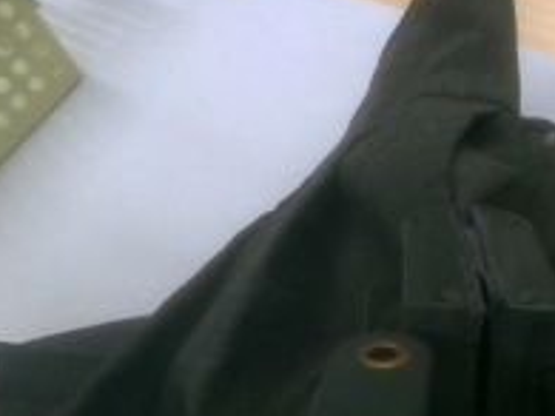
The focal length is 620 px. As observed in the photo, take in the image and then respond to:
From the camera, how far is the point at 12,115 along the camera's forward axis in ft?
1.341

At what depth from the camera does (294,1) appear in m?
0.423

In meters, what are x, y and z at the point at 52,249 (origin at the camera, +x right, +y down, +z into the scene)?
(-0.120, 0.023, 0.373)

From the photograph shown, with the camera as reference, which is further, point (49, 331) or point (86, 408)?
point (49, 331)

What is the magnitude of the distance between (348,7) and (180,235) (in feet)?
0.607

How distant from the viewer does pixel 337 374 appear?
6.7cm

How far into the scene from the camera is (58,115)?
0.426m

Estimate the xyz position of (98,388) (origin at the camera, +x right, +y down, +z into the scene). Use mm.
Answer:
(-72, 75, 276)

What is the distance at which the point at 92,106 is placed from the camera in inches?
16.63

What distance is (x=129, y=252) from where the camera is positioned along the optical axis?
0.357m

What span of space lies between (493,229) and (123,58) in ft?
1.242

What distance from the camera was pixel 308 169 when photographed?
0.351 metres

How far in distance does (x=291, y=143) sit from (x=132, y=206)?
96 millimetres

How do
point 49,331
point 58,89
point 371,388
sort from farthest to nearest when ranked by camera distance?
point 58,89
point 49,331
point 371,388

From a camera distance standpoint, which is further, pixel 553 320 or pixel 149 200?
pixel 149 200

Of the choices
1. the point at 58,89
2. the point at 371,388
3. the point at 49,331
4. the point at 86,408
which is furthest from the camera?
the point at 58,89

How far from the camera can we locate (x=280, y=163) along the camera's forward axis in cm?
35.9

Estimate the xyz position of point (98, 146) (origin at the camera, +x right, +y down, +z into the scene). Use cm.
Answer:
(-10.5, -3.7, 40.3)

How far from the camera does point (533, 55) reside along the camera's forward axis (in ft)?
1.139

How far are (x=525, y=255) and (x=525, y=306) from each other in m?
0.015

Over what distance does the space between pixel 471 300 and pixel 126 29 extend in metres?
0.417

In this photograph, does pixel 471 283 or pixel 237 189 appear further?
pixel 237 189

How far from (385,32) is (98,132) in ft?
0.617
